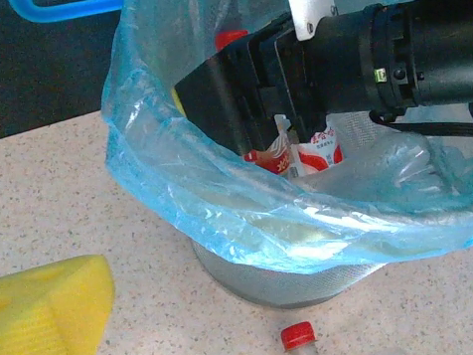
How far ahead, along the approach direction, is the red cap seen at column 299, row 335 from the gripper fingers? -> 16 cm
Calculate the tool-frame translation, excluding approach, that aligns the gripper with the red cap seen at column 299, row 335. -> 1 cm right, 24 cm down
